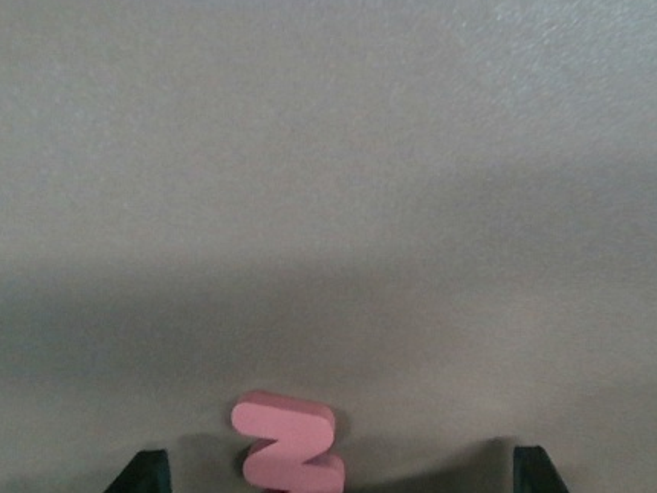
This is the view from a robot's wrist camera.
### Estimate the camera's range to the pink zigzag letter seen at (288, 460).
The camera is 14.9 centimeters from the pink zigzag letter seen at (288, 460).

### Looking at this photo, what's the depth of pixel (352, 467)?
Roughly 15.6 centimeters from the viewpoint.

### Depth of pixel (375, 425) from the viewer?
Roughly 15.4 centimeters from the viewpoint.

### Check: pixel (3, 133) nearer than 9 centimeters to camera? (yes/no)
No.

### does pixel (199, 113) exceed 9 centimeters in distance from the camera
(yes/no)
Yes.

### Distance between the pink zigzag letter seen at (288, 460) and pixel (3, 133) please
10.7 centimeters or so.

